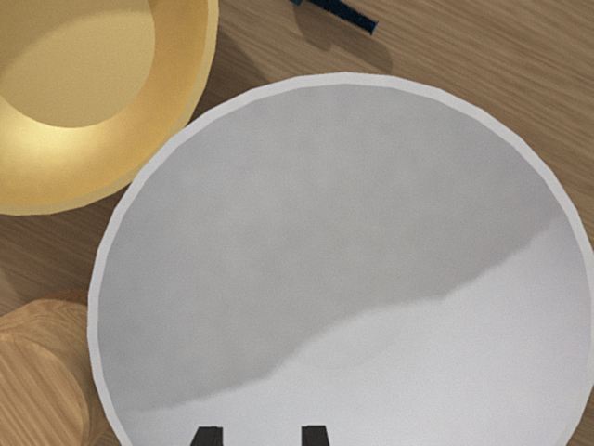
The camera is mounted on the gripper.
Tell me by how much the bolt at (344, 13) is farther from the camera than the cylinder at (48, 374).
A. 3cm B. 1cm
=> A. 3cm
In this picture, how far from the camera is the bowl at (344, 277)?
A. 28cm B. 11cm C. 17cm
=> C. 17cm
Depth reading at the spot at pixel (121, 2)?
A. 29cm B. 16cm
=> B. 16cm
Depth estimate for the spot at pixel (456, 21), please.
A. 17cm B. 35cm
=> A. 17cm
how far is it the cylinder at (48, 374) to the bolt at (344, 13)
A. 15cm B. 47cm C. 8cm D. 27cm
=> A. 15cm
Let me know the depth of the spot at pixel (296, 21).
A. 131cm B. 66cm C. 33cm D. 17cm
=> D. 17cm
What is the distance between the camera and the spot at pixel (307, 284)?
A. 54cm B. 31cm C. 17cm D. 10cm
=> C. 17cm
